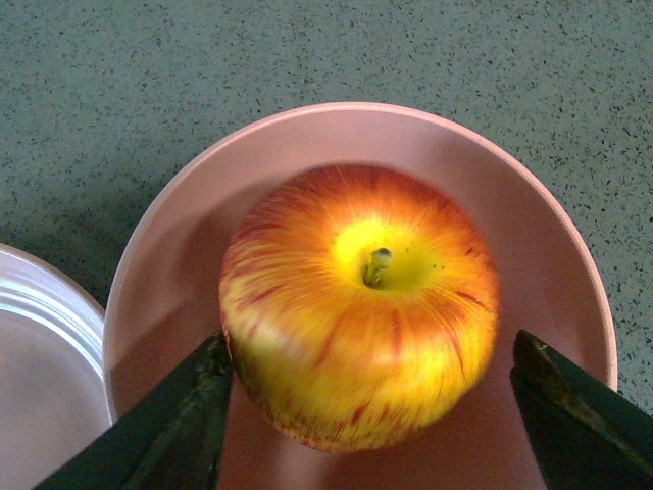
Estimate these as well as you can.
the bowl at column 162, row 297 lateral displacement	56 millimetres left.
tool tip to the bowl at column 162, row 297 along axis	17 millimetres.
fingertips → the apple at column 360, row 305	18 millimetres.
